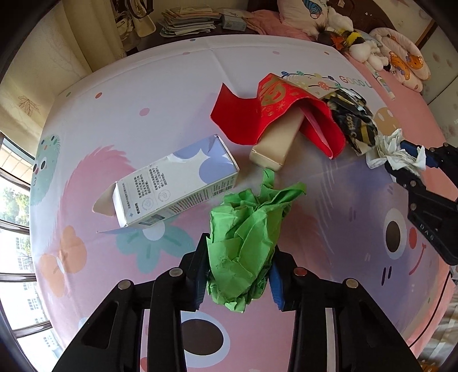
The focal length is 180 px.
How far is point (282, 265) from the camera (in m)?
0.079
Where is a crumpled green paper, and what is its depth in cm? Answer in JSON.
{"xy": [245, 229], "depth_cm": 7.9}
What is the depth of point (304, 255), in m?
0.136
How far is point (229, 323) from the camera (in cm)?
11.6
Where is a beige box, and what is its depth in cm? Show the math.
Position in the image: (274, 143)
Endpoints: (264, 130), (292, 142)
Span in the image = √((292 − 264)² + (142 − 130)²) = 30 px
Physical span ≈ 2.2 cm
Distance from the camera = focal length × physical span / span in the image = 180 × 2.2 / 30 = 13.2 cm
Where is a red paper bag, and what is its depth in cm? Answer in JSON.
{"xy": [283, 109], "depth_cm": 10.2}
